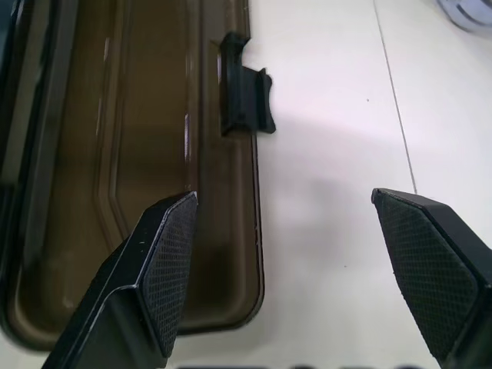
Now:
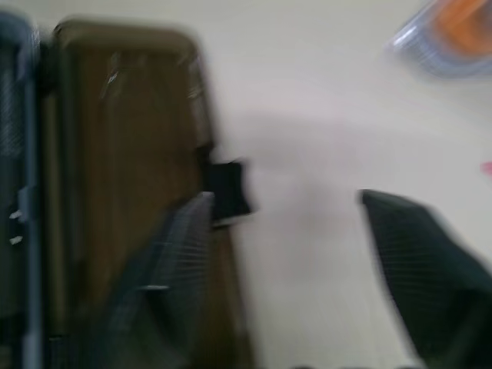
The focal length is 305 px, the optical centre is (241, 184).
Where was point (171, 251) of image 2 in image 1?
on the gripper
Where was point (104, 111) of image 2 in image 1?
out of view
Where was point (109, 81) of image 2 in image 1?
out of view
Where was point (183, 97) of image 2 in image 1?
out of view
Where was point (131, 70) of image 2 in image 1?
out of view
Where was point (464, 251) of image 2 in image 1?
on the gripper
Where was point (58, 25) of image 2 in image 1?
out of view
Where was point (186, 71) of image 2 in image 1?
out of view
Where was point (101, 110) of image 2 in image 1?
out of view
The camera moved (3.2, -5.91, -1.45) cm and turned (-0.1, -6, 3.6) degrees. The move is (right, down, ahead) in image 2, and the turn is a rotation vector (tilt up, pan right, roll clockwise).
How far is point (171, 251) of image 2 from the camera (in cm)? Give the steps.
In image 1: it moves with the camera, so can't triangulate
Depth ~ 6.7 cm
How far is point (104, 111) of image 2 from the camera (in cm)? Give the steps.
In image 1: out of view, so can't triangulate
Depth ~ 16.7 cm
